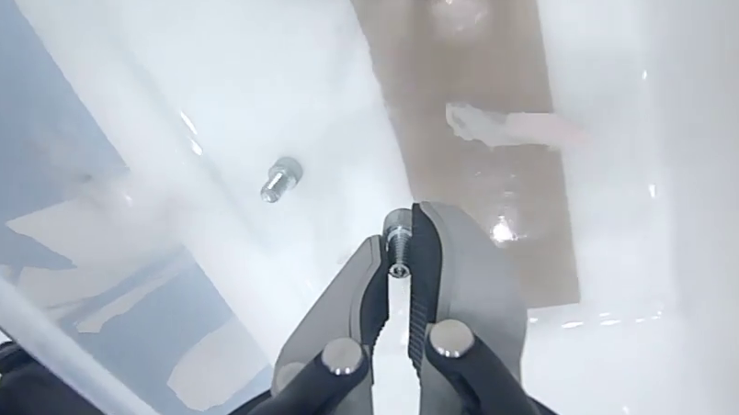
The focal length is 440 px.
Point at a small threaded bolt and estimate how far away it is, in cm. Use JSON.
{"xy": [398, 226], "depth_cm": 12.9}
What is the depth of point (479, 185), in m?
0.183
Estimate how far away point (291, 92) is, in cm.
17.0
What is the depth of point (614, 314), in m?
0.213
